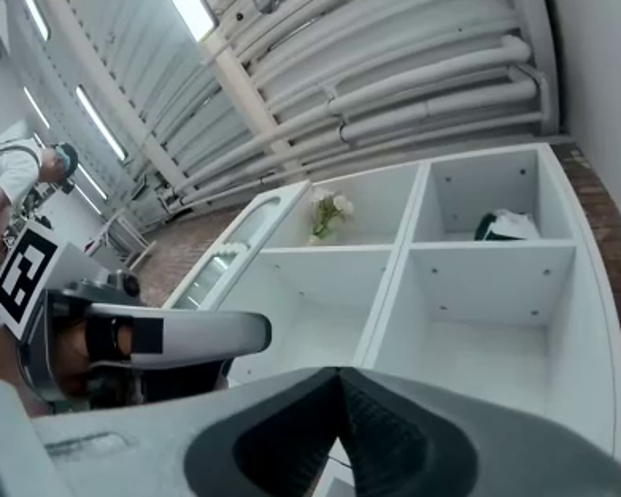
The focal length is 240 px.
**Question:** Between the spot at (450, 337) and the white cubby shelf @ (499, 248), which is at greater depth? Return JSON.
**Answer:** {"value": "spot at (450, 337)"}

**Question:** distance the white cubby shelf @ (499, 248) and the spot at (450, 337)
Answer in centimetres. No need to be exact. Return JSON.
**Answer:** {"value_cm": 27}

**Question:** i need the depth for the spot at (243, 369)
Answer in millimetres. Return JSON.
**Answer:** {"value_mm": 613}

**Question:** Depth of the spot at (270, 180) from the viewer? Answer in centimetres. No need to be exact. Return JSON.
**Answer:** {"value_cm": 196}

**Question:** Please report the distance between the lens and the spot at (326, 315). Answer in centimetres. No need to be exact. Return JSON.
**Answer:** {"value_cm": 71}

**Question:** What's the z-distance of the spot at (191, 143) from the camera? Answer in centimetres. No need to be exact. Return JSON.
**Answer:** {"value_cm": 281}

